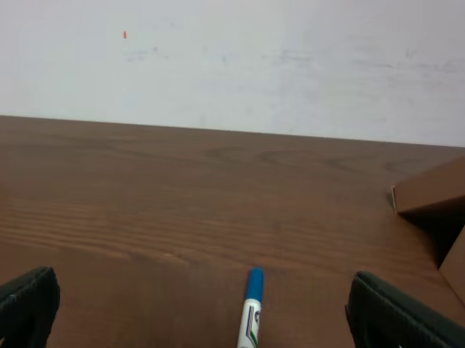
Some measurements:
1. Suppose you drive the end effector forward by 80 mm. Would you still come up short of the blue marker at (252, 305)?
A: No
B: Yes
B
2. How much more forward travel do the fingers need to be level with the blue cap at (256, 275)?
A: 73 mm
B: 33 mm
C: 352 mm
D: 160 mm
D
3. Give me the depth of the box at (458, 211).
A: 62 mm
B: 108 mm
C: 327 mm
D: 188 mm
C
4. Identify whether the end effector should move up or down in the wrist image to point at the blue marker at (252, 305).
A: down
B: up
A
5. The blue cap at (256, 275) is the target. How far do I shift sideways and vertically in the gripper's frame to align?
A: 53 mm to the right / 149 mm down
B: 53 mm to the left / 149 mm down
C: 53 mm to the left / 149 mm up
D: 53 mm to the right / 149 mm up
A
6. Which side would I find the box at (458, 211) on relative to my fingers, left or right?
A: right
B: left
A
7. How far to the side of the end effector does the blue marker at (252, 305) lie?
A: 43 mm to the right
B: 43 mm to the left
A
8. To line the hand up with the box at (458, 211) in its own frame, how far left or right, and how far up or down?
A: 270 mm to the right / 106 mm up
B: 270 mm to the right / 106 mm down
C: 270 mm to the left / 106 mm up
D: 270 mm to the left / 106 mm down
B
